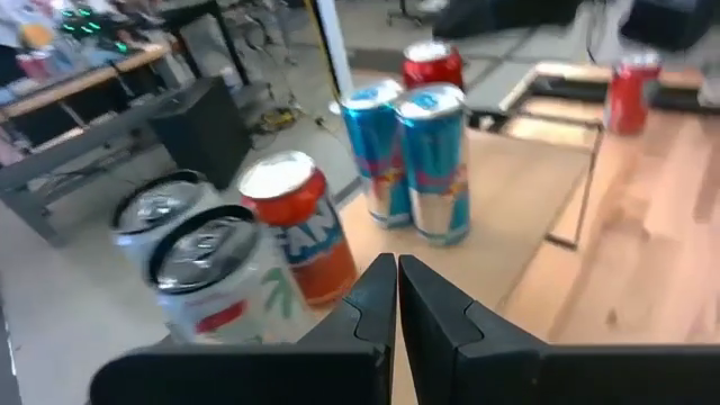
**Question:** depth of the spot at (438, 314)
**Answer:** about 68 millimetres

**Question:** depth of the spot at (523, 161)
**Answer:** about 403 millimetres

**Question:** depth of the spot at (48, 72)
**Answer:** about 2072 millimetres

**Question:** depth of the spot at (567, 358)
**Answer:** about 34 millimetres

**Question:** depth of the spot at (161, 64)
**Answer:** about 2423 millimetres

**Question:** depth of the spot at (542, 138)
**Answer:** about 671 millimetres

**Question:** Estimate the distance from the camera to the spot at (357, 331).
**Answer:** about 61 millimetres

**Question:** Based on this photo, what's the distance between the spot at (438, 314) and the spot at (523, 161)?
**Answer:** about 380 millimetres

